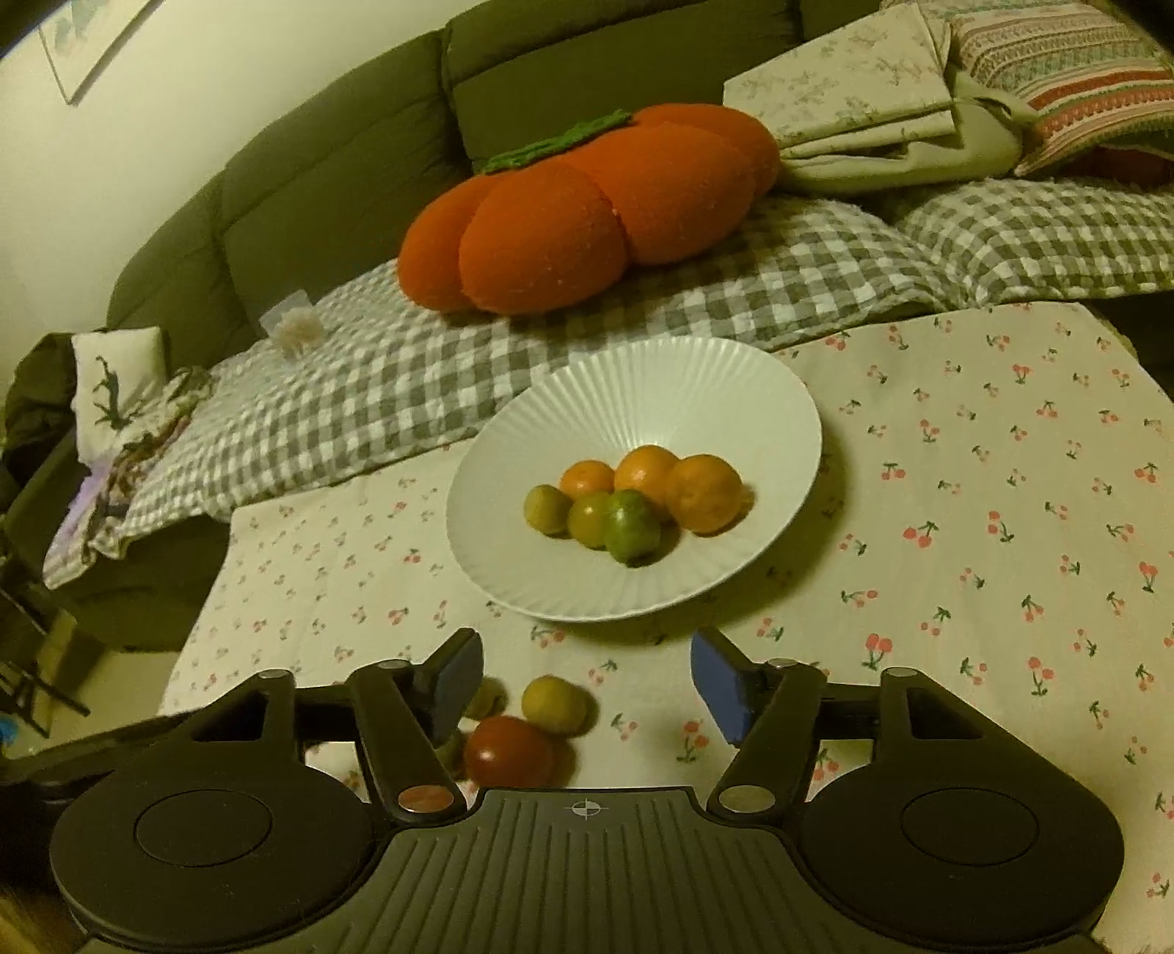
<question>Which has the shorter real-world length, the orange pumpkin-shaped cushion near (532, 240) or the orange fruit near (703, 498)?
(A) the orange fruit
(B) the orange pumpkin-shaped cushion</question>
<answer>A</answer>
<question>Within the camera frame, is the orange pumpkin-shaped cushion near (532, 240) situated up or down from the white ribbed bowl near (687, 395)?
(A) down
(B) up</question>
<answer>B</answer>
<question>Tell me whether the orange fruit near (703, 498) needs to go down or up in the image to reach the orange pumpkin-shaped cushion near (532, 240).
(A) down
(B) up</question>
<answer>B</answer>
